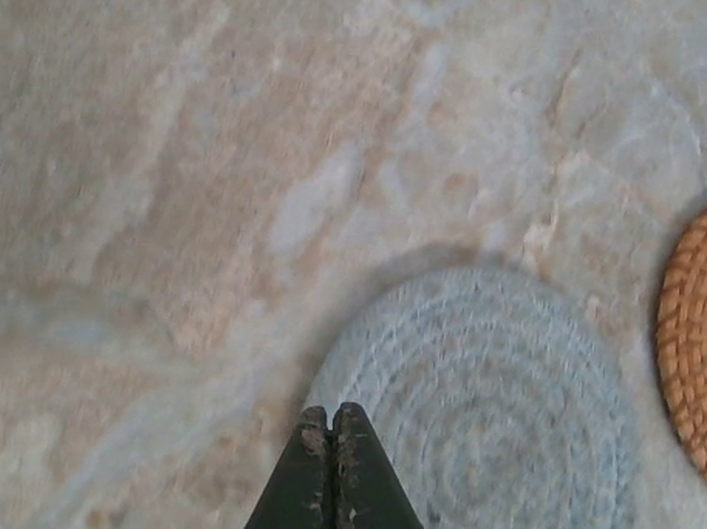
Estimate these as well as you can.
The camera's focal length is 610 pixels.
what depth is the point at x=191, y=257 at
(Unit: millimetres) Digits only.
142

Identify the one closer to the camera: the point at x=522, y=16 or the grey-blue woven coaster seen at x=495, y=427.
grey-blue woven coaster seen at x=495, y=427

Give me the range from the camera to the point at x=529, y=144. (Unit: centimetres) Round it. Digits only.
18

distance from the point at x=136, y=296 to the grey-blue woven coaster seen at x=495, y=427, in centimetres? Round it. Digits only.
10

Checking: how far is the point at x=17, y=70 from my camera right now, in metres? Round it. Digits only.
0.13

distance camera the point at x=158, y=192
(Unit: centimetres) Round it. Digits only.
14

